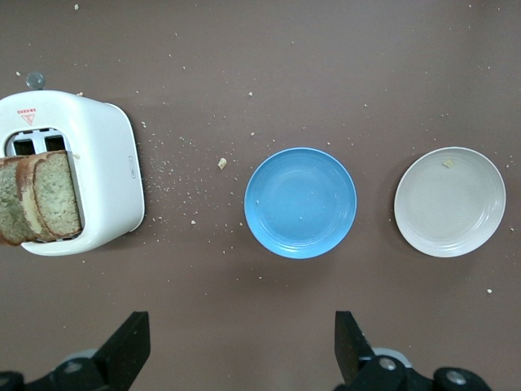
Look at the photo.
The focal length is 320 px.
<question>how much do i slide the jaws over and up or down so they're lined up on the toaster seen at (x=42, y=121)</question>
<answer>Shift 27.6 cm left and 14.1 cm up.</answer>
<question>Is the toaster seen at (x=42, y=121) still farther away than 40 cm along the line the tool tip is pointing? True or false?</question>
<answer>false</answer>
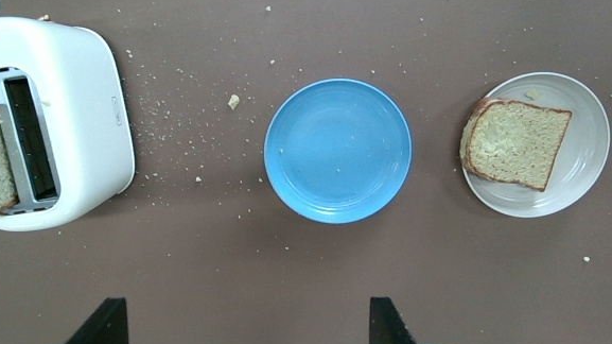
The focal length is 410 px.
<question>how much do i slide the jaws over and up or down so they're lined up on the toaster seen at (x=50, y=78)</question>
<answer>Shift 21.5 cm left and 11.3 cm up.</answer>
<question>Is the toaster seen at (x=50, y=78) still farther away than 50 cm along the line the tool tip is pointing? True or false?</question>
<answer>false</answer>
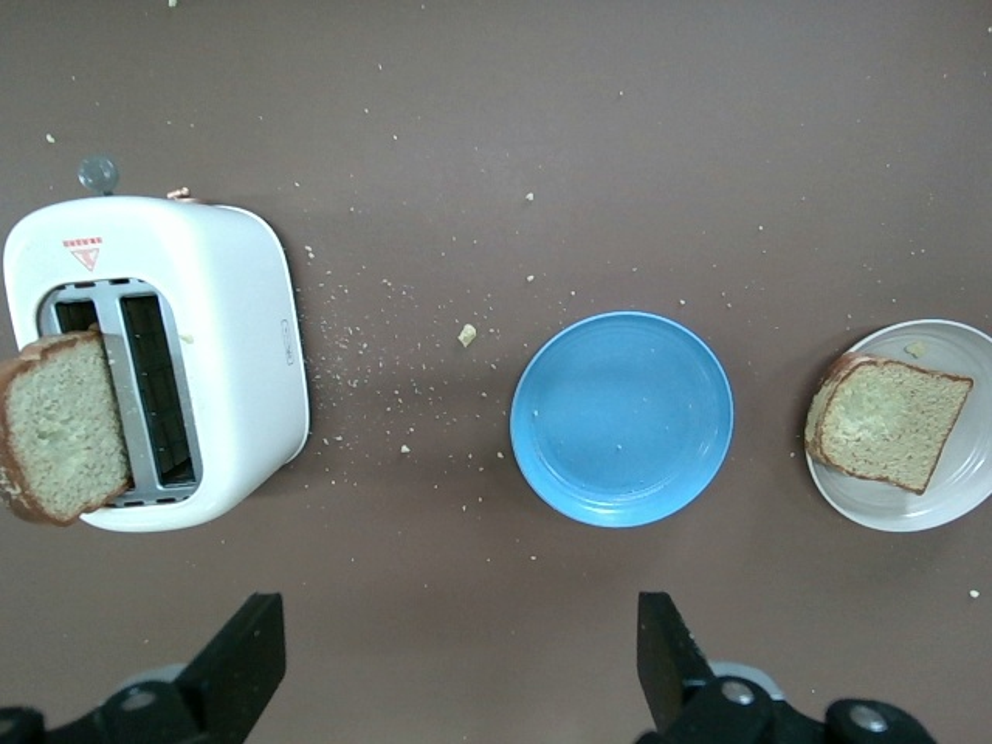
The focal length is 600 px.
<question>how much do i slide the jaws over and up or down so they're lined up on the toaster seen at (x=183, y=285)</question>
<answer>Shift 18.7 cm left and 10.1 cm up.</answer>
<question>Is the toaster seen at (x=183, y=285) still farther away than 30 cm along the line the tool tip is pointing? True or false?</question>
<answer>false</answer>
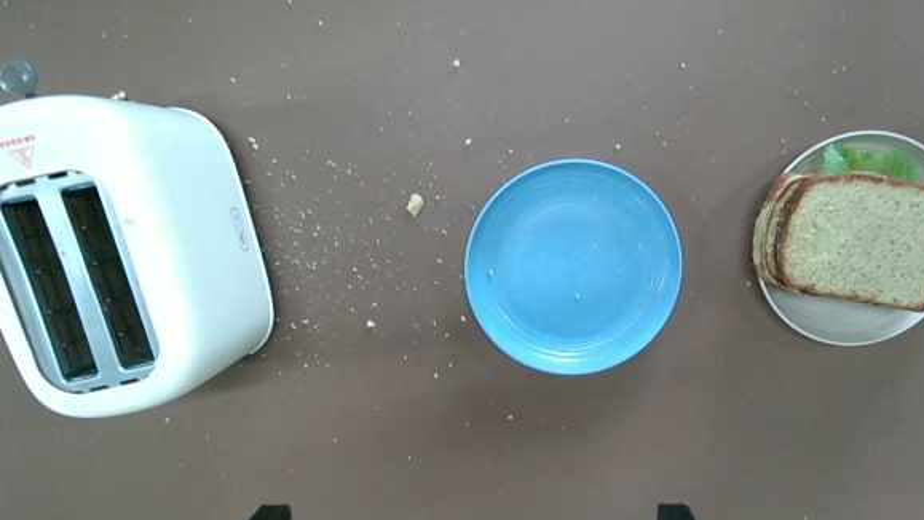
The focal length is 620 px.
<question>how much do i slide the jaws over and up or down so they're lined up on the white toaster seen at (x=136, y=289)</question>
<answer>Shift 24.8 cm left and 3.7 cm up.</answer>
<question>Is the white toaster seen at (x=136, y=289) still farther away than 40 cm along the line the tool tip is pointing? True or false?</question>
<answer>false</answer>
